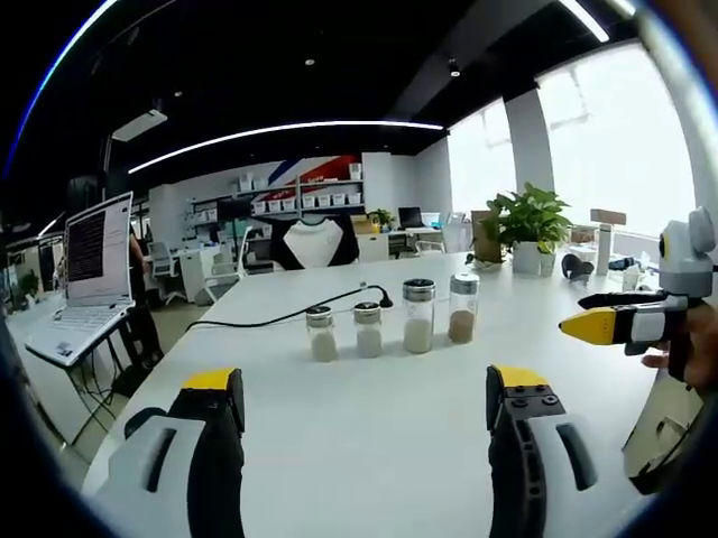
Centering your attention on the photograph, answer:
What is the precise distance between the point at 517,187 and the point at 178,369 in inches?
130.23

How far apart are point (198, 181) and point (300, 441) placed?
20.258 ft

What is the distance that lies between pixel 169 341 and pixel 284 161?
14.700ft

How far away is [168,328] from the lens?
1.892 m

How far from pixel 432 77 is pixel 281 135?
127.39 inches

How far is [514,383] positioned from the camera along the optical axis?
0.079 metres

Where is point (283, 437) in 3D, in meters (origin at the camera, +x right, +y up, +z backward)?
(-0.098, -0.200, -0.211)

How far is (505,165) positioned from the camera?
2.601 meters

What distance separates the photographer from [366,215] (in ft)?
10.843

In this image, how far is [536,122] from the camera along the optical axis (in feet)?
5.865

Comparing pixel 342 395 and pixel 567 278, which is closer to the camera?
pixel 342 395

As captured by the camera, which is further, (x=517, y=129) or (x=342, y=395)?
(x=517, y=129)

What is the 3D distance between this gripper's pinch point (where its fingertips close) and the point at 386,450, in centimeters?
16.5

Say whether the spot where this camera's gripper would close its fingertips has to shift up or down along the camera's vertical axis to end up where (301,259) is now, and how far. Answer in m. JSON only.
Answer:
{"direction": "up", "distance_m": 0.090}

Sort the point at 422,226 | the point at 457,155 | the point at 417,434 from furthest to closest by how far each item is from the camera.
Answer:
the point at 457,155 > the point at 422,226 > the point at 417,434

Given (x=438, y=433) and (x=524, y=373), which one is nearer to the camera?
(x=524, y=373)

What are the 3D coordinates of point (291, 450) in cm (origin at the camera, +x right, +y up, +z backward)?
(-8.4, -20.3, -19.4)

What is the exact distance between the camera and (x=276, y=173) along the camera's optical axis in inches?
190.01

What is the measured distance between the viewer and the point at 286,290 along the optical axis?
0.801 meters

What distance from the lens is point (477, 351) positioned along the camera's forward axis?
14.42 inches

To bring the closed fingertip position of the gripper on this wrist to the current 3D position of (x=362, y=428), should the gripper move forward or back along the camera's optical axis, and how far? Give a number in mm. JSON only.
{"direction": "forward", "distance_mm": 107}

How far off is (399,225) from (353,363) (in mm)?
3197

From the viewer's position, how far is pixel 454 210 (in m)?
4.069

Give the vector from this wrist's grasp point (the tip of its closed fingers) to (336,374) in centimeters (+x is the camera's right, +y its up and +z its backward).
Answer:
(-4.5, -11.9, -21.7)

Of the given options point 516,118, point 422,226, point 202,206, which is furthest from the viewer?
point 202,206

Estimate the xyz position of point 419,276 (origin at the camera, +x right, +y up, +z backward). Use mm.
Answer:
(200, -35, -884)

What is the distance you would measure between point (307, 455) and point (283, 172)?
218.36 inches
